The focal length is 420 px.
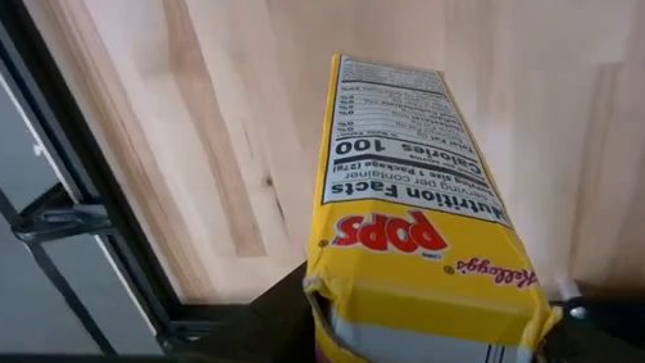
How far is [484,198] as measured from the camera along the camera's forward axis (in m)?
0.084

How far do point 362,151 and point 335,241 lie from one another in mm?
31

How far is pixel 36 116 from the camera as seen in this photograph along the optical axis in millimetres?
276

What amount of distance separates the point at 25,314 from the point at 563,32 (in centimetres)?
232.7

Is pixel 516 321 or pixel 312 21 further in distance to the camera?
pixel 312 21

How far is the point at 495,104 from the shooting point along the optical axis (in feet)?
0.746

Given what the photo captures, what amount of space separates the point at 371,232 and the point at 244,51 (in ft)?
0.644

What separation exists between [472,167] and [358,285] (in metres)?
0.048

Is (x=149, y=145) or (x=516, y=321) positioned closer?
(x=516, y=321)

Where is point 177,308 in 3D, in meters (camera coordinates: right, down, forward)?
(-0.125, 0.111, 0.366)

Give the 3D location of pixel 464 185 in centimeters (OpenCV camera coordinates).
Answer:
(3.0, 0.1, 8.7)

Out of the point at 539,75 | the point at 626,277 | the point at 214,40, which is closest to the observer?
the point at 539,75

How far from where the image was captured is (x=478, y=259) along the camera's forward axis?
0.220 ft

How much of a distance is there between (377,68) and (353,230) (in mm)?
91

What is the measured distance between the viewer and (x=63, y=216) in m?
0.303

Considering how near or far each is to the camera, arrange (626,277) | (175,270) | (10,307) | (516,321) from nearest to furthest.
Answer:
1. (516,321)
2. (626,277)
3. (175,270)
4. (10,307)

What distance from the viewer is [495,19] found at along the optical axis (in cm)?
20.6

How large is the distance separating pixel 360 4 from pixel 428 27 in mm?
37

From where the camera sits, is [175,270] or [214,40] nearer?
[214,40]

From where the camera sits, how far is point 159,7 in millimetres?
238

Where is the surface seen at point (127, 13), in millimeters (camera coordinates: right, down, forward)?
(-108, -93, 244)

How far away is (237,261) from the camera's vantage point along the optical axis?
32.9 cm

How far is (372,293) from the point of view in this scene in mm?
61
